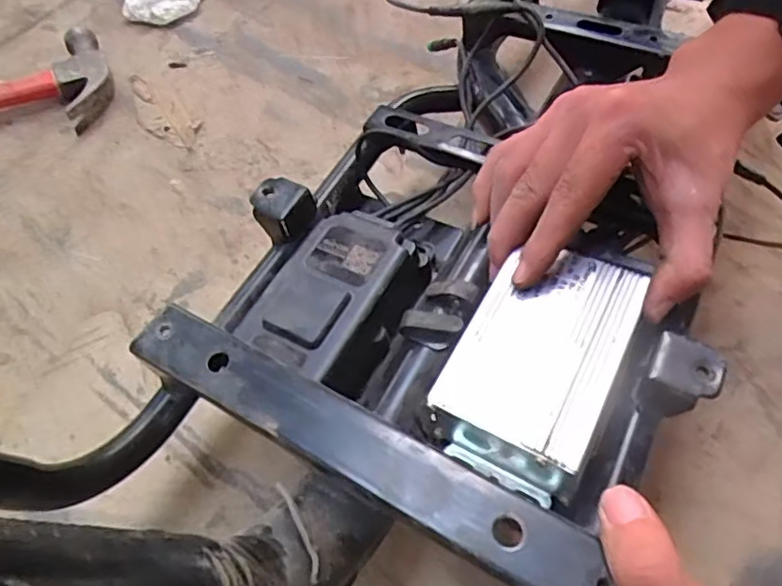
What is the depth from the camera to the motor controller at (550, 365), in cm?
28.4
